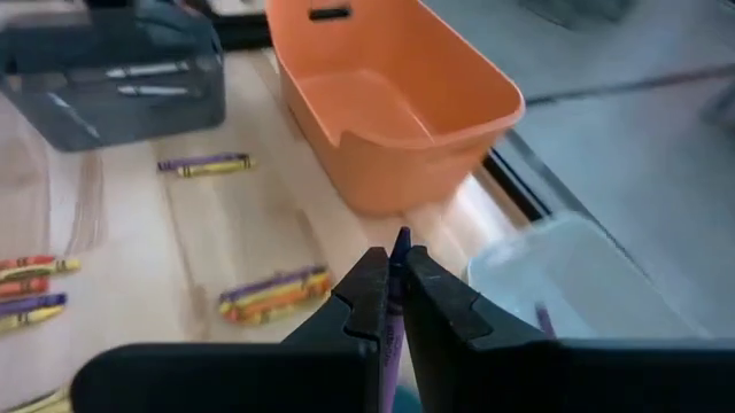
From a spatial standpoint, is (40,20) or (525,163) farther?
(525,163)

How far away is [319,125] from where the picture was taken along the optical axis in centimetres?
35.0

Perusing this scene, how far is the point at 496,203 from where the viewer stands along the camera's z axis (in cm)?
42.5

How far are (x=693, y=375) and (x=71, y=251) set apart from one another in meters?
0.400

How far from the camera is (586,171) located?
1.818 m

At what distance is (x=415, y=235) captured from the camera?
0.381m

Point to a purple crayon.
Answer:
(396,258)

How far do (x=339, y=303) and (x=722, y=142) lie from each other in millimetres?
2971

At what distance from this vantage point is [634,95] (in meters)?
2.358

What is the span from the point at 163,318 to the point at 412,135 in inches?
13.03

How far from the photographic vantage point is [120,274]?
0.311 meters

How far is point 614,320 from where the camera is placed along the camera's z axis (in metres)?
0.316

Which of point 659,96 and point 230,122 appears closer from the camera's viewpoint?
point 230,122

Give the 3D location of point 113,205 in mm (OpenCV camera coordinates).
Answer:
(-238, 0, 351)

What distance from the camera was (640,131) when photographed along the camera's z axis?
6.928 feet

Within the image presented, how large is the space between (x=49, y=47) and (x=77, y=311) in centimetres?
30.8

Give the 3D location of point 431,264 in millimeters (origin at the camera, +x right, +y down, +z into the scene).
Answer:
(17, 15, 94)

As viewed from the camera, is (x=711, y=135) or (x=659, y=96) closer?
(x=711, y=135)
